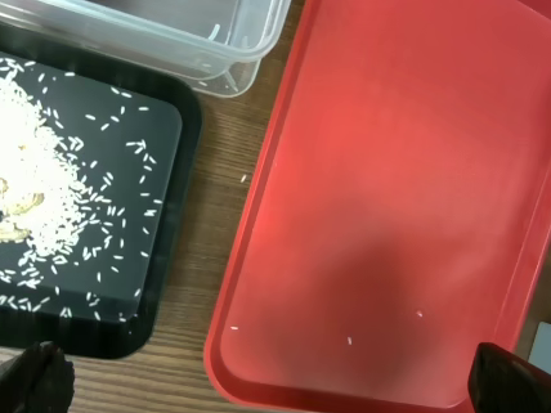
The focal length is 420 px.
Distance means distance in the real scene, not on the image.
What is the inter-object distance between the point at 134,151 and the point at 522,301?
0.381 m

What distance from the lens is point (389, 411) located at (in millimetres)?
377

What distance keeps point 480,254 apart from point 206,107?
0.284 metres

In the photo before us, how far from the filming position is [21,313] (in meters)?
0.280

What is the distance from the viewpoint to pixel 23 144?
26.8 centimetres

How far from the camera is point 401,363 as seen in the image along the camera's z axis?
38.1cm

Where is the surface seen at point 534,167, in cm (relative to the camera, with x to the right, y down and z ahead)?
(24.9, -3.7, 40.1)

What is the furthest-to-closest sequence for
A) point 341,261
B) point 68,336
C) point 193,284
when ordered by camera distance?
point 341,261
point 193,284
point 68,336

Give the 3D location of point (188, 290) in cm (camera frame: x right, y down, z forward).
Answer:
(-6.7, 6.4, 31.7)

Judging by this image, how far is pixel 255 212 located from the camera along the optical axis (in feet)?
1.058

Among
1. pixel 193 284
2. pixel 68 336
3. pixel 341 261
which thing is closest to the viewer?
pixel 68 336

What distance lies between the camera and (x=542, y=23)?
38.7 centimetres

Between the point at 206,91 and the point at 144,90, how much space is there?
4.3cm

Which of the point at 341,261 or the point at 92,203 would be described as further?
the point at 341,261

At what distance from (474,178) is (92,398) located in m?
0.368

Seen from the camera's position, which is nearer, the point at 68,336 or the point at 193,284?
the point at 68,336

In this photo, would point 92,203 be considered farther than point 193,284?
No

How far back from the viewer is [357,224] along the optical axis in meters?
0.352

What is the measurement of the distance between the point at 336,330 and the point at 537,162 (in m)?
0.252

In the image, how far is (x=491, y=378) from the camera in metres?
0.086

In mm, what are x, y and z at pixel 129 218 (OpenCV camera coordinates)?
(-104, 8, 295)

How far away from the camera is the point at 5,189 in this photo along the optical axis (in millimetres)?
265

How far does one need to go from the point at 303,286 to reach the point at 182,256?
102 mm
